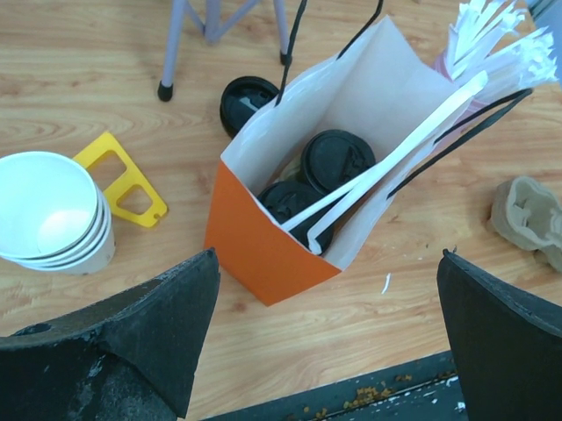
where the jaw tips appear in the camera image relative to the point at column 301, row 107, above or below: Below
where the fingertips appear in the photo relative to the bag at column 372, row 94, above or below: Below
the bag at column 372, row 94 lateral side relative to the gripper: Right
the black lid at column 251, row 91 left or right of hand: Left
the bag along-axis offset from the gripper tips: 264 mm
